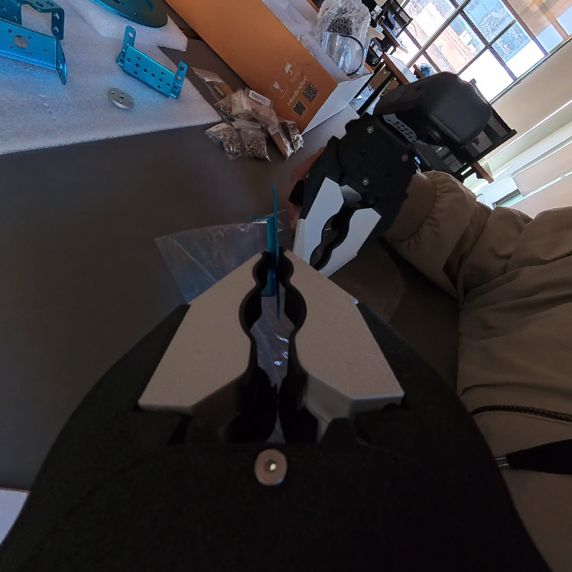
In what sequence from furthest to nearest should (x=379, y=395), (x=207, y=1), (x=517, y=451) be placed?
(x=207, y=1), (x=517, y=451), (x=379, y=395)

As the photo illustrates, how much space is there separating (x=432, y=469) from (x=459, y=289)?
468 mm

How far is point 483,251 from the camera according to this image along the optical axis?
1.326 feet

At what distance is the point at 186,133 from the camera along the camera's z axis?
0.869 ft

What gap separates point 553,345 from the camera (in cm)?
29.5

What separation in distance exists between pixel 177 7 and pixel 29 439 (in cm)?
51.7

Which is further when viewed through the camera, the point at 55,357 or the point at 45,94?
the point at 45,94

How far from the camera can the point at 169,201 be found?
0.713 feet

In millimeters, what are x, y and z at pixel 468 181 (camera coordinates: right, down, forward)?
(3201, -1874, 4879)

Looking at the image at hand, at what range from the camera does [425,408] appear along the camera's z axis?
66 mm

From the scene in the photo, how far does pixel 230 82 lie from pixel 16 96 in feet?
0.894

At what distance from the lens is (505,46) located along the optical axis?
173.01 inches

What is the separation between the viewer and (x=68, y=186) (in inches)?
6.81

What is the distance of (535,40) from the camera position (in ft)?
13.855

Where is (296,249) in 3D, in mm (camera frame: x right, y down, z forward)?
(8, -34, 246)

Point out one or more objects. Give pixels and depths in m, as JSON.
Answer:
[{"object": "round blue metal plate", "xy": [275, 231], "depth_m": 0.135}, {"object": "silver disc", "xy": [120, 97], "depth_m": 0.225}, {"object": "orange box", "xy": [244, 31], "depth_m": 0.349}, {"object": "beige sleeve", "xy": [514, 287], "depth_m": 0.371}]

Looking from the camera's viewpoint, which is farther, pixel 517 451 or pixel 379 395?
pixel 517 451

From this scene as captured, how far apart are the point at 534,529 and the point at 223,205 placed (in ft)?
1.209
